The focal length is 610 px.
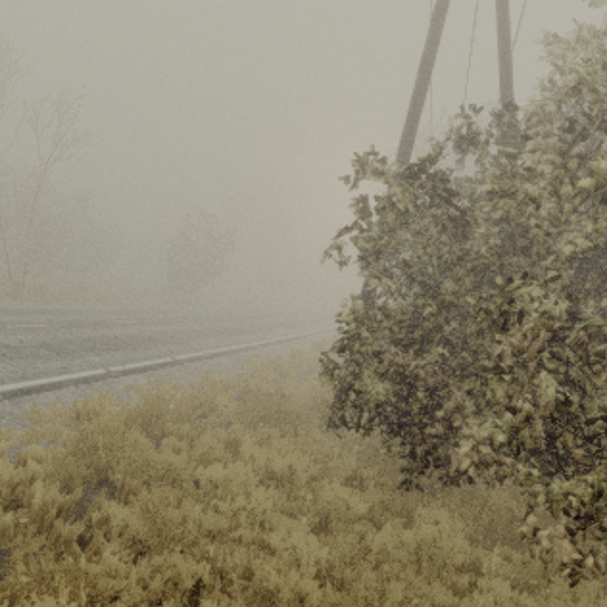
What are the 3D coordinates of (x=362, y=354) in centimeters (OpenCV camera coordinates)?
(79, 70, 801)

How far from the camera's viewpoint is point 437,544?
5678 millimetres

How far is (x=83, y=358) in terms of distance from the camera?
1344 cm

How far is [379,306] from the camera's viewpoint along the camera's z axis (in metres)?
7.86

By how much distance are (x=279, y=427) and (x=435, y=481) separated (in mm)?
3090

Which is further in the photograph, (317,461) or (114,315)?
(114,315)

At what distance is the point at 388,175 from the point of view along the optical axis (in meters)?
7.85

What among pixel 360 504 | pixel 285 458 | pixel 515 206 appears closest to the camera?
pixel 515 206

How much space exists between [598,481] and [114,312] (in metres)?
21.7

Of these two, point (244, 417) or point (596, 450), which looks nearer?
point (596, 450)

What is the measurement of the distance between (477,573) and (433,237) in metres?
4.12

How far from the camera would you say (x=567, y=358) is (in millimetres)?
5694

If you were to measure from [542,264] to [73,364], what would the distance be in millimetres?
9174

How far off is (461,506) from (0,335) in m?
11.0

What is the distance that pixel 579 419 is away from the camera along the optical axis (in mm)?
4616

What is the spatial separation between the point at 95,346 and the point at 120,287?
22629mm

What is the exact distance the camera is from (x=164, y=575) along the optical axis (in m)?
5.11

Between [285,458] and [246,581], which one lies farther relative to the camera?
[285,458]

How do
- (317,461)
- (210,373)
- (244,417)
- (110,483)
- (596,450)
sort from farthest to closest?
(210,373), (244,417), (317,461), (110,483), (596,450)

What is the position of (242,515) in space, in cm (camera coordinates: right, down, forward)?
(-57, 205, 576)

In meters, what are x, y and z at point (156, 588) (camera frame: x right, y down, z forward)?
(-1.12, 2.21, 4.64)
